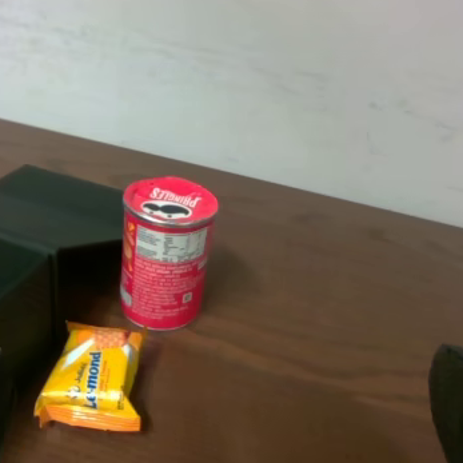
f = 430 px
Is the yellow snack packet at (82,400) in the direction the gripper goes when it moves right in the camera image? Answer: No
From the camera's perspective, should a hand pushing the yellow snack packet at (82,400) sideways toward the gripper start on its right or left side? Answer: Left
